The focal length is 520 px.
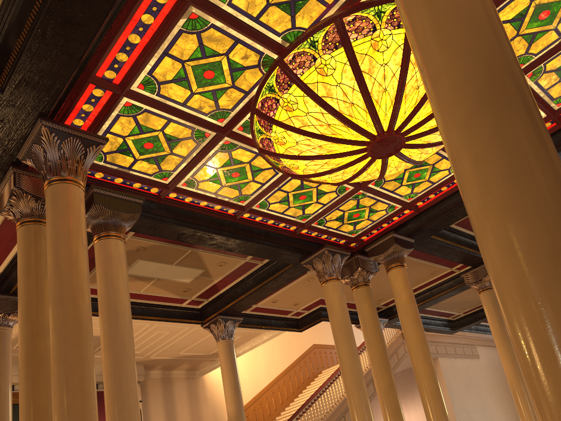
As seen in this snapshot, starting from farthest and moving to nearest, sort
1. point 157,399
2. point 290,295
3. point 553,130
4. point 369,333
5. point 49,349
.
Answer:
1. point 157,399
2. point 290,295
3. point 369,333
4. point 553,130
5. point 49,349

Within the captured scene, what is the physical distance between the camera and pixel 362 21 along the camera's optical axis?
5.20 meters

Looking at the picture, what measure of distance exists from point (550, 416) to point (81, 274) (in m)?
4.32

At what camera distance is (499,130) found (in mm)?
1805

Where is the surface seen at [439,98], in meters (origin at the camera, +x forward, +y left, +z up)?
(2.04, -0.60, 0.42)

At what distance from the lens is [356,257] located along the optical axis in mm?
9338

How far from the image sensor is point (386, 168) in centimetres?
672

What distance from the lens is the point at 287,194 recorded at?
7.80 m

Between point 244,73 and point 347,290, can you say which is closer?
point 244,73

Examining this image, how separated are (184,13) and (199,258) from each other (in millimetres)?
4833

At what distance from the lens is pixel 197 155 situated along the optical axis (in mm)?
6646

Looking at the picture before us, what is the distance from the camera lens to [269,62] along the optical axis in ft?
18.4

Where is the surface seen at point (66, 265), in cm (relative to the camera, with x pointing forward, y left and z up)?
(482, 193, -51)

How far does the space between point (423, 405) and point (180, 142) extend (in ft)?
17.5

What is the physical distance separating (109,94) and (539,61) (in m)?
4.80

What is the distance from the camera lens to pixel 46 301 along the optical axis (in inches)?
211

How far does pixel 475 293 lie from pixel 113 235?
35.5ft

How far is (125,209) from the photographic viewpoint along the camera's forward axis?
6.48 metres

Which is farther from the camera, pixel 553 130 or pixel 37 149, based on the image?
pixel 553 130

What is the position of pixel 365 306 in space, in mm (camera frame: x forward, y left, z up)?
(9105, -1548, -1698)

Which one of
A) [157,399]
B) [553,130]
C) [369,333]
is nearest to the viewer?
[553,130]

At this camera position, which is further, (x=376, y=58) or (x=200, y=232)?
(x=200, y=232)

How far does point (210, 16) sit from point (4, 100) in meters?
1.98
